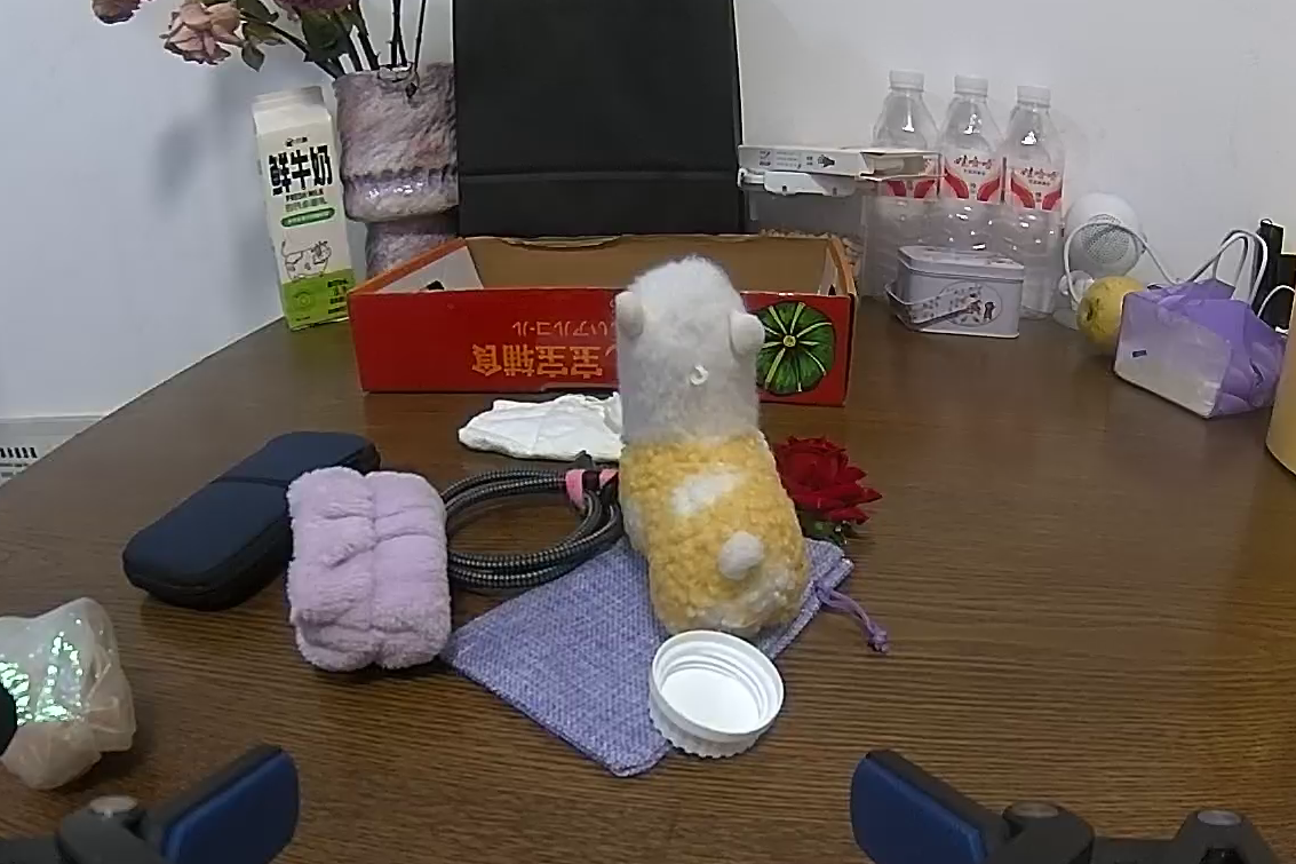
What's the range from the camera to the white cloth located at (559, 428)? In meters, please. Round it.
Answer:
0.46 meters from the camera.
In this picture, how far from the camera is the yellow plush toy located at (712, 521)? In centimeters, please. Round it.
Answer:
Roughly 27 centimeters.
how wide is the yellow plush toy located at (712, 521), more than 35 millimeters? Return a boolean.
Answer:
true
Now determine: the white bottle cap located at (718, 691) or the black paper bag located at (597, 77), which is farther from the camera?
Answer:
the black paper bag
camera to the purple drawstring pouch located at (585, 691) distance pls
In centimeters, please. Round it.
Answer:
That's 27 centimeters.
